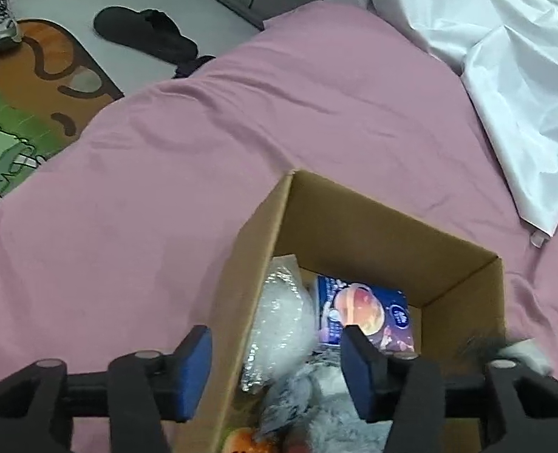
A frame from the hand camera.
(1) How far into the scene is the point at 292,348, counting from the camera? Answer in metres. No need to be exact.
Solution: about 0.25 metres
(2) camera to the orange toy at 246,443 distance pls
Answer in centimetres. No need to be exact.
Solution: about 23 centimetres
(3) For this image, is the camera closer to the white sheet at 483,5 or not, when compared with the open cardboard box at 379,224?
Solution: no
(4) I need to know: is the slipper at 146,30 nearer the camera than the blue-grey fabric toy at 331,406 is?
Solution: no
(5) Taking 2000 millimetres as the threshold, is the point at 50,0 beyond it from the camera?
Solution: no
